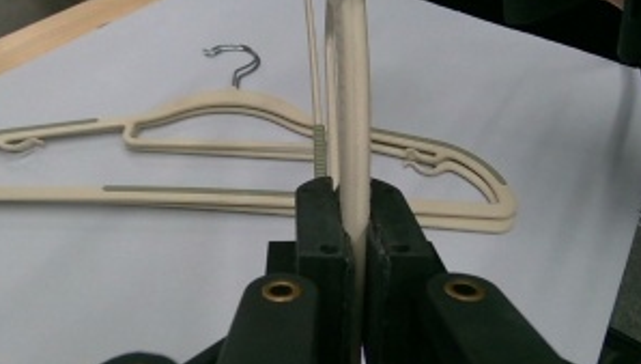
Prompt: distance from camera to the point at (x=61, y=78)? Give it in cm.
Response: Depth: 40.3 cm.

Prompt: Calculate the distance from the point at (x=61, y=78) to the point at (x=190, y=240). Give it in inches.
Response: Close to 8.8 in.

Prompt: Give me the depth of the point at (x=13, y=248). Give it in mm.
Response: It's roughly 281 mm from the lens.

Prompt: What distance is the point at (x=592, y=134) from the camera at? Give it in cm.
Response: 39.7 cm from the camera.

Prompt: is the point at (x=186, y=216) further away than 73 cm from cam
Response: Nope

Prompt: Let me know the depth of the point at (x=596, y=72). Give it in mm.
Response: Somewhere near 464 mm.

